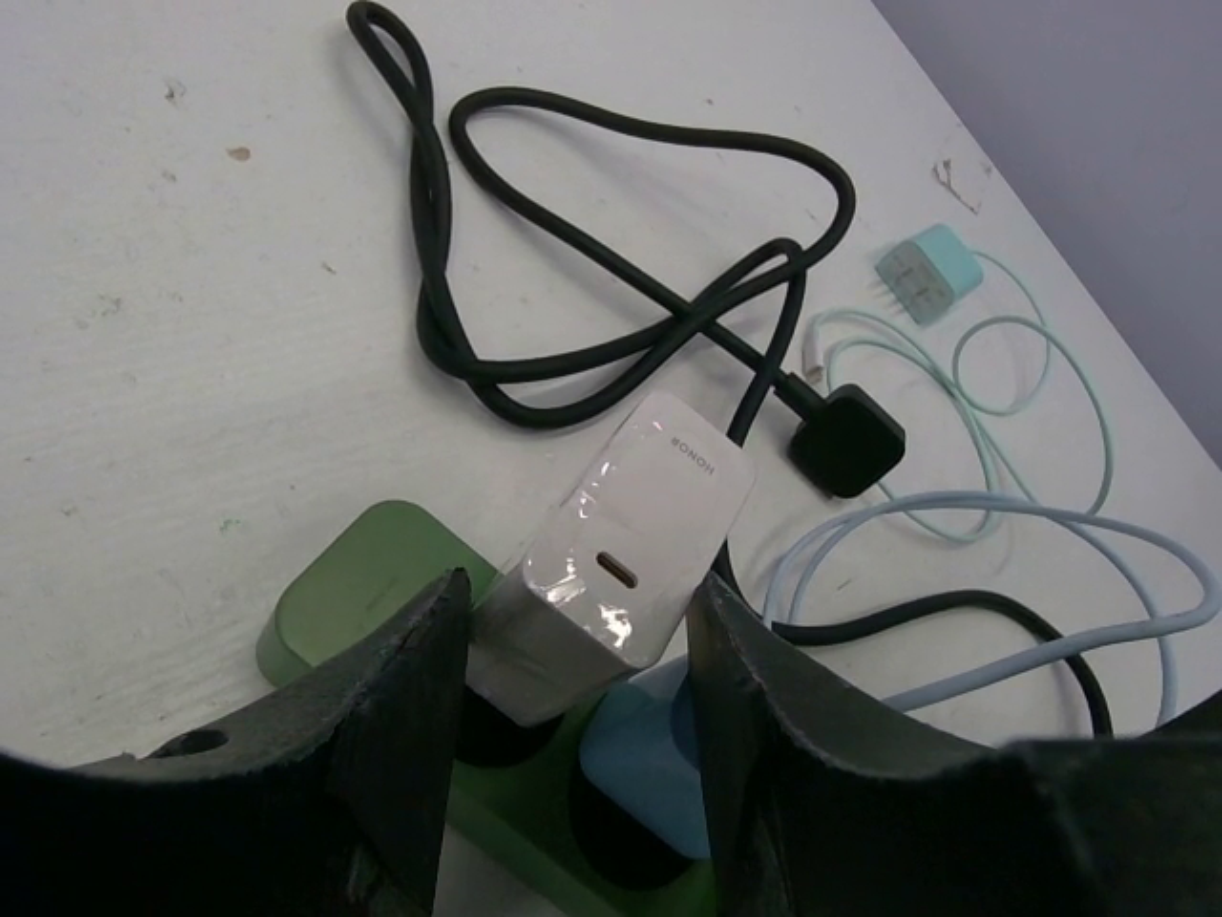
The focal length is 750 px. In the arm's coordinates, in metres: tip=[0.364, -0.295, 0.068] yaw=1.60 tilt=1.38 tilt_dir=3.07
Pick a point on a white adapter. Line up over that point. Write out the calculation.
White adapter: pixel (587, 612)
Going straight down, the gripper lands at: (582, 587)
Gap right in the image: about -0.008 m
Gap up in the image: about -0.013 m
Image right, in the arm's axes = (cos(yaw), sin(yaw)) = (cos(1.60), sin(1.60)) = (-0.029, 1.000)
Image up, in the arm's axes = (-sin(yaw), cos(yaw)) = (-1.000, -0.029)
Move = gap right * image right + gap up * image up = -0.008 * (-0.029, 1.000) + (-0.013) * (-1.000, -0.029) = (0.013, -0.008) m
Target = tip + move = (0.364, -0.295) + (0.013, -0.008) = (0.377, -0.303) m
Distance to move = sqrt(0.013^2 + (-0.008)^2) = 0.015 m
Lined up to begin with (within 0.02 m)? 0.015 < 0.02, so yes
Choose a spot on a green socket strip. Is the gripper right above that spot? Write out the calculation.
Green socket strip: pixel (396, 549)
Going straight down, the gripper lands at: (582, 587)
Gap right in the image: about -0.031 m
Gap up in the image: about 0.016 m
Image right, in the arm's axes = (cos(yaw), sin(yaw)) = (cos(1.60), sin(1.60)) = (-0.029, 1.000)
Image up, in the arm's axes = (-sin(yaw), cos(yaw)) = (-1.000, -0.029)
Move = gap right * image right + gap up * image up = -0.031 * (-0.029, 1.000) + 0.016 * (-1.000, -0.029) = (-0.015, -0.031) m
Target = tip + move = (0.364, -0.295) + (-0.015, -0.031) = (0.349, -0.326) m
Distance to move = sqrt((-0.015)^2 + (-0.031)^2) = 0.034 m
Lined up (within 0.02 m)? 0.034 >= 0.02, so no
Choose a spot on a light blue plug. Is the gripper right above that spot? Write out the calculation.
Light blue plug: pixel (930, 268)
Going straight down, the gripper lands at: (582, 587)
Gap right in the image: about 0.212 m
Gap up in the image: about 0.222 m
Image right, in the arm's axes = (cos(yaw), sin(yaw)) = (cos(1.60), sin(1.60)) = (-0.029, 1.000)
Image up, in the arm's axes = (-sin(yaw), cos(yaw)) = (-1.000, -0.029)
Move = gap right * image right + gap up * image up = 0.212 * (-0.029, 1.000) + 0.222 * (-1.000, -0.029) = (-0.228, 0.206) m
Target = tip + move = (0.364, -0.295) + (-0.228, 0.206) = (0.136, -0.089) m
Distance to move = sqrt((-0.228)^2 + 0.206^2) = 0.307 m
Lined up (within 0.02 m)? 0.307 >= 0.02, so no
